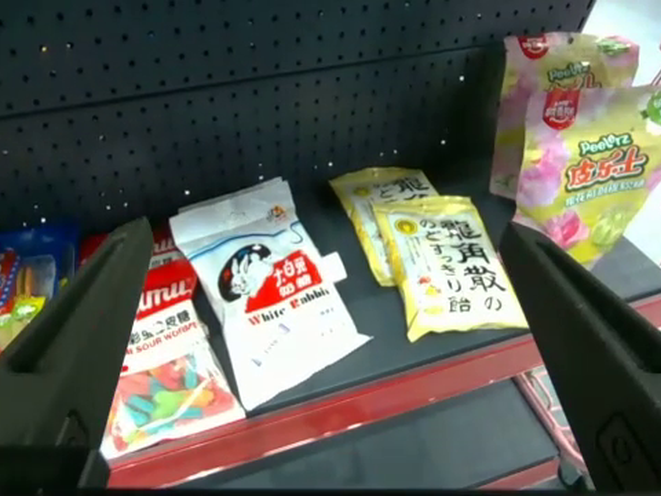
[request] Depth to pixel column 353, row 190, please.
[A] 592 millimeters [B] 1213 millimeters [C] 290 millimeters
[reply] A
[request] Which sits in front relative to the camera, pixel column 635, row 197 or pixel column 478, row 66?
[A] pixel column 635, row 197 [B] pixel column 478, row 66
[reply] A
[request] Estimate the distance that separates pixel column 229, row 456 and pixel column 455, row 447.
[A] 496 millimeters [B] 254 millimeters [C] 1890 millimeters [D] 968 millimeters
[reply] A
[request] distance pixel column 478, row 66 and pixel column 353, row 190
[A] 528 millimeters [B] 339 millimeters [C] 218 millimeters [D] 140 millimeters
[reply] C
